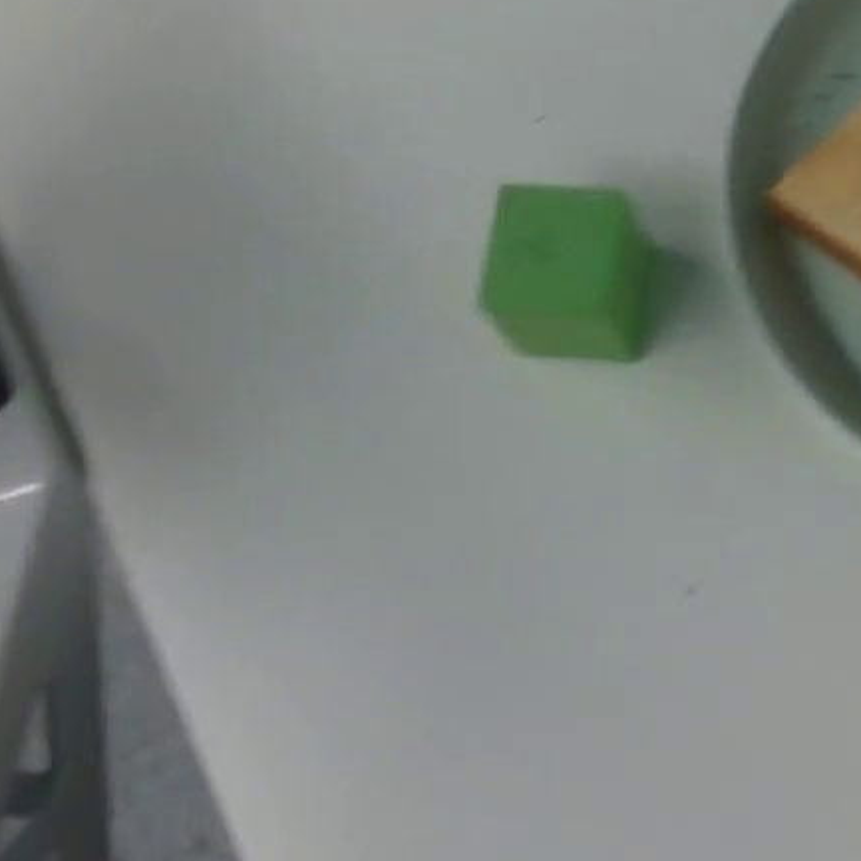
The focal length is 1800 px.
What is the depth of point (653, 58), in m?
0.509
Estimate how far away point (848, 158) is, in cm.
45.9
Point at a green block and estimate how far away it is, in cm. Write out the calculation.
Location: (565, 275)
Edges: (563, 357), (572, 187)
Span in the image = √((572 − 563)² + (357 − 187)²) = 170 px
Physical span ≈ 4.4 cm
Depth = focal length × physical span / span in the image = 1800 × 4.4 / 170 = 46.6 cm
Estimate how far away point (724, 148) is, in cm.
46.5
